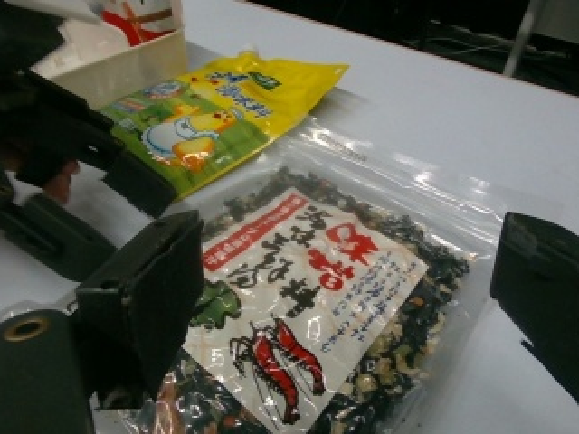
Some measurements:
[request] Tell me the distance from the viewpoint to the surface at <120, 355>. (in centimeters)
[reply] ~6.6 cm.
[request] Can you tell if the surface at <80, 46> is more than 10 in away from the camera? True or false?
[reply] True.
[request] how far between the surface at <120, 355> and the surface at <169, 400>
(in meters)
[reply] ~0.102 m.
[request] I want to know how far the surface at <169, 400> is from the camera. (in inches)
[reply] ~6.0 in.
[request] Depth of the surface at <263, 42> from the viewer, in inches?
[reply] ~18.1 in.
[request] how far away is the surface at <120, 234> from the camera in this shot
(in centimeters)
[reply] ~25.6 cm.
